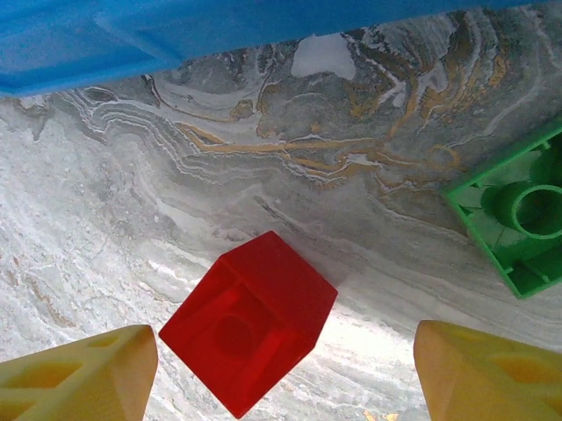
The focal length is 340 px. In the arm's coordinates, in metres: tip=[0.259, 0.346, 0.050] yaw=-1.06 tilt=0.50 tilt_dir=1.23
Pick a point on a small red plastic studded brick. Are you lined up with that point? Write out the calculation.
Small red plastic studded brick: at (248, 333)
Going straight down, the gripper lands at: (286, 340)
Gap right in the image: about -0.008 m
Gap up in the image: about 0.004 m
Image right, in the arm's axes = (cos(yaw), sin(yaw)) = (cos(-1.06), sin(-1.06)) = (0.489, -0.872)
Image up, in the arm's axes = (-sin(yaw), cos(yaw)) = (0.872, 0.489)
Move = gap right * image right + gap up * image up = -0.008 * (0.489, -0.872) + 0.004 * (0.872, 0.489) = (0.000, 0.009) m
Target = tip + move = (0.259, 0.346) + (0.000, 0.009) = (0.259, 0.355) m
Distance to move = sqrt(0.000^2 + 0.009^2) = 0.009 m
Lined up (within 0.02 m)? 0.009 < 0.02, so yes
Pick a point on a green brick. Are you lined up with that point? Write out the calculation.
Green brick: at (517, 215)
Going straight down, the gripper lands at: (286, 340)
Gap right in the image: about 0.058 m
Gap up in the image: about 0.034 m
Image right, in the arm's axes = (cos(yaw), sin(yaw)) = (cos(-1.06), sin(-1.06)) = (0.489, -0.872)
Image up, in the arm's axes = (-sin(yaw), cos(yaw)) = (0.872, 0.489)
Move = gap right * image right + gap up * image up = 0.058 * (0.489, -0.872) + 0.034 * (0.872, 0.489) = (0.058, -0.034) m
Target = tip + move = (0.259, 0.346) + (0.058, -0.034) = (0.317, 0.312) m
Distance to move = sqrt(0.058^2 + (-0.034)^2) = 0.067 m
Lined up (within 0.02 m)? 0.067 >= 0.02, so no
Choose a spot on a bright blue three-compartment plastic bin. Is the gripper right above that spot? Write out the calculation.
Bright blue three-compartment plastic bin: at (132, 44)
Going straight down, the gripper lands at: (286, 340)
Gap right in the image: about -0.035 m
Gap up in the image: about 0.078 m
Image right, in the arm's axes = (cos(yaw), sin(yaw)) = (cos(-1.06), sin(-1.06)) = (0.489, -0.872)
Image up, in the arm's axes = (-sin(yaw), cos(yaw)) = (0.872, 0.489)
Move = gap right * image right + gap up * image up = -0.035 * (0.489, -0.872) + 0.078 * (0.872, 0.489) = (0.051, 0.069) m
Target = tip + move = (0.259, 0.346) + (0.051, 0.069) = (0.310, 0.415) m
Distance to move = sqrt(0.051^2 + 0.069^2) = 0.086 m
Lined up (within 0.02 m)? 0.086 >= 0.02, so no
